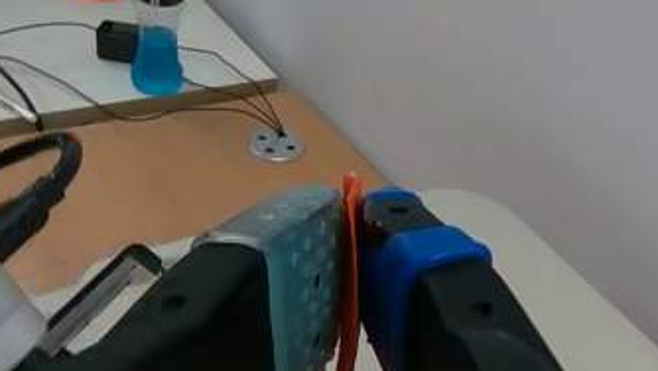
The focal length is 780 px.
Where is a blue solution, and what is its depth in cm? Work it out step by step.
Location: (158, 68)
Endpoints: (157, 28), (157, 95)
Span in pixels = 95 − 28 = 67 px
Actual span ≈ 9.0 cm
Depth = focal length × actual span / span in pixels = 780 × 9.0 / 67 = 104.8 cm
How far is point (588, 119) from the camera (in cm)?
74.1
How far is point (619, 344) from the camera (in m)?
0.571
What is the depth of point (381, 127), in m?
1.004
